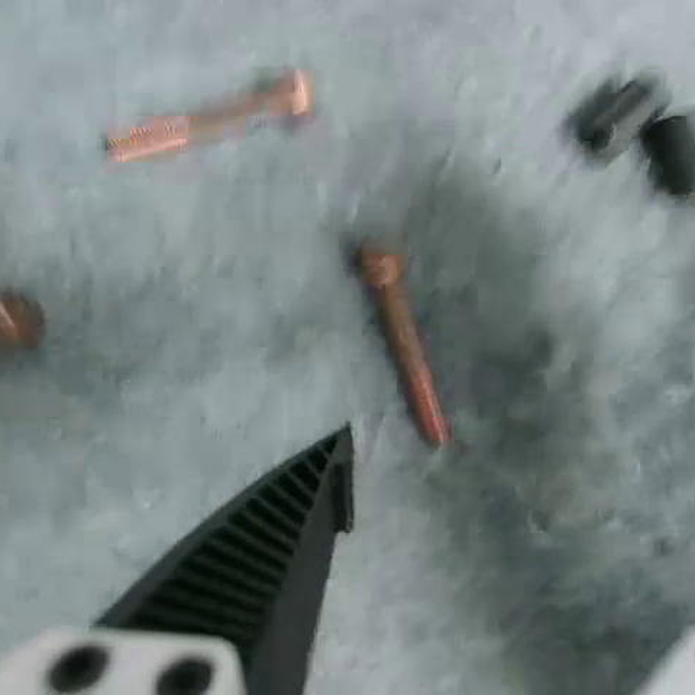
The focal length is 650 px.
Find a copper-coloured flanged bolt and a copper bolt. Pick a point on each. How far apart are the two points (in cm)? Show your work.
Copper-coloured flanged bolt: at (287, 100), depth ≈ 22.8 cm
Copper bolt: at (380, 267), depth ≈ 22.4 cm
Difference across the image ≈ 6.7 cm
Depth difference = 22.8 − 22.4 = 0.4 cm
Distance = √(difference across the image² + depth difference²) = √(6.7² + 0.4²) = 6.7 cm
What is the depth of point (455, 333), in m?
0.236
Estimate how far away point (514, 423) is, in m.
0.236
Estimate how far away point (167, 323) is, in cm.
22.3
